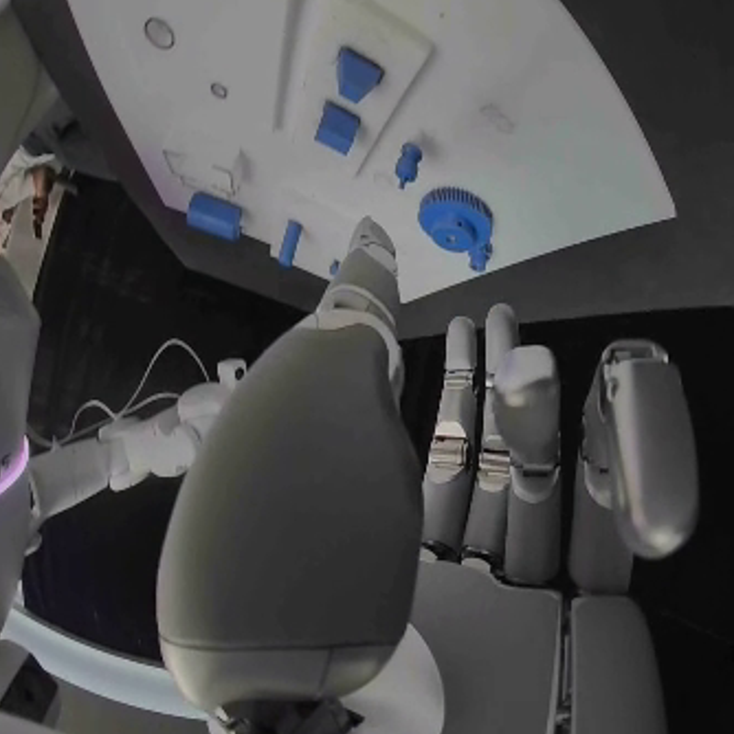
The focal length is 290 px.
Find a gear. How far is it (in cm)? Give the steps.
Pixel: (451, 216)
Edges: (425, 198), (490, 243)
Apparent span = √((490 - 425)² + (243 - 198)²) = 79 px
Physical span ≈ 5.7 cm
Depth = focal length · physical span / apparent span = 290 · 5.7 / 79 = 20.9 cm
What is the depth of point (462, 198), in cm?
18.7
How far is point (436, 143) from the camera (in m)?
0.157
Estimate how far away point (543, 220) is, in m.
0.188
